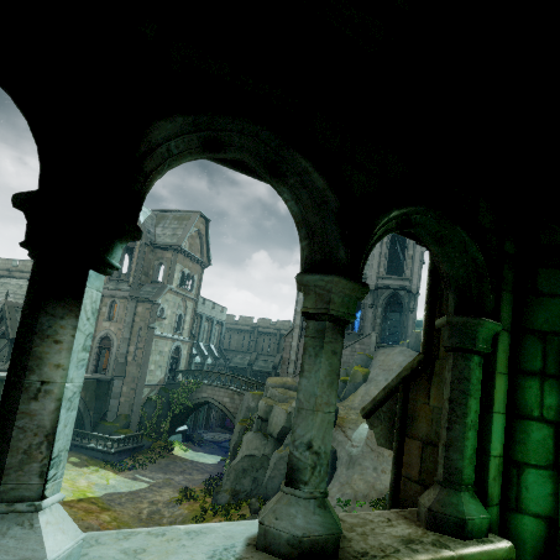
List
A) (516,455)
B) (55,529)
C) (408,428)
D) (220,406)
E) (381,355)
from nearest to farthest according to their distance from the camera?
(55,529)
(516,455)
(408,428)
(381,355)
(220,406)

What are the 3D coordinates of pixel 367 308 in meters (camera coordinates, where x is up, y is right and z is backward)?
(-2.83, 8.40, -37.34)

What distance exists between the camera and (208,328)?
51.7 metres

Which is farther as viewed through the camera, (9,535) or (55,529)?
(55,529)

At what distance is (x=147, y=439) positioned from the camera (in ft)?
109

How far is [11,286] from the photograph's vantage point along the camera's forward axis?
44954 mm

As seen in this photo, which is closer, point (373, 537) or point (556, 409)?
point (373, 537)

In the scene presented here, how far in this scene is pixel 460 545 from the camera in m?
2.38

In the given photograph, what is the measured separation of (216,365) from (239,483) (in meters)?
28.4

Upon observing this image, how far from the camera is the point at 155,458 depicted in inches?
1244

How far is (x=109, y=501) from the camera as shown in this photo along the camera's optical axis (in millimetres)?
22154

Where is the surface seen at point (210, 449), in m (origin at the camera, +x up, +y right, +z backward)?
(-18.01, -7.29, -40.57)

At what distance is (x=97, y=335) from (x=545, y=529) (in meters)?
39.2

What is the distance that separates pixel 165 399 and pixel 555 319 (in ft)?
123

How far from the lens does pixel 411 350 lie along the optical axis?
3122 centimetres

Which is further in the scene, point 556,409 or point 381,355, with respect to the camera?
point 381,355

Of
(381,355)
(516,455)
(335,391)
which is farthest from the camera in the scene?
(381,355)

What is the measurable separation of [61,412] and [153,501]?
26473 mm

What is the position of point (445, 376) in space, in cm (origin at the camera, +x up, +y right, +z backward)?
(-76, 129, -299)

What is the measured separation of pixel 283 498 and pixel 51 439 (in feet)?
3.98

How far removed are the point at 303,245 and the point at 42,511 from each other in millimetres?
1778

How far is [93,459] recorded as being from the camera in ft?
94.3

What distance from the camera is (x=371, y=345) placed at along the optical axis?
33530 mm
